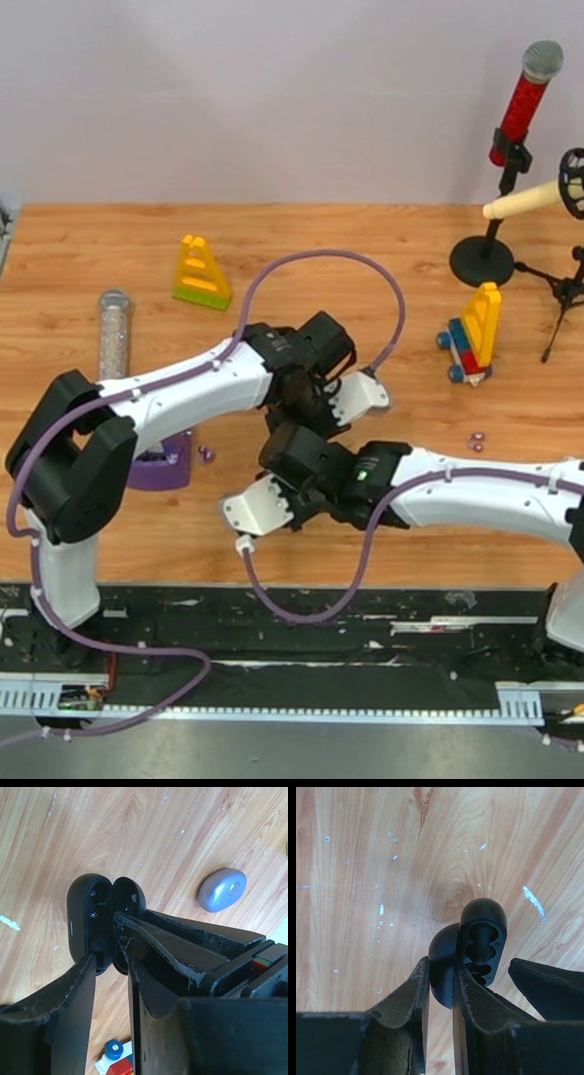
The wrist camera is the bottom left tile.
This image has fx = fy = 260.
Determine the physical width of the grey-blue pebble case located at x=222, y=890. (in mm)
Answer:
around 60 millimeters
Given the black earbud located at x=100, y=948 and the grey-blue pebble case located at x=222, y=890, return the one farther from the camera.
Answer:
the grey-blue pebble case
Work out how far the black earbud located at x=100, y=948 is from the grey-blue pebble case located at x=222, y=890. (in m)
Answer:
around 0.172 meters
